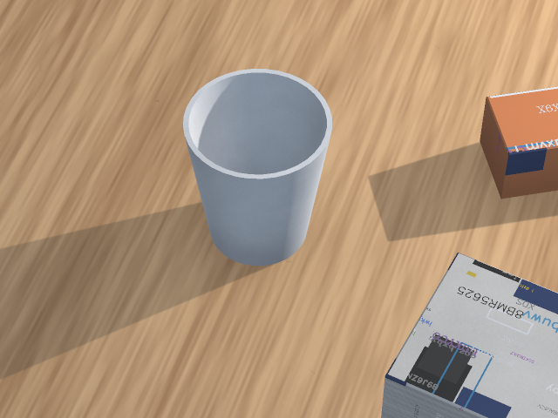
**camera to the cup located at (257,141) distance pls
Answer in mm.**
~957 millimetres

**Say which is more distant from the camera: the spot at pixel (17,18) or the spot at pixel (76,303).**
the spot at pixel (17,18)

**Depth reading at the spot at pixel (208,70)? Answer in mm.**
~1050 millimetres

**Depth reading at the spot at pixel (225,84)? Answer in mm.**
~923 millimetres

**What's the distance to the spot at pixel (157,114) from the camera position? Answer in mm.**
~1026 millimetres

**Estimate the distance from the camera to the spot at pixel (509,259). Answer in mm.**
~955 millimetres

**What is the depth value of the spot at pixel (472,308)? Answer in mm.**
~681 millimetres

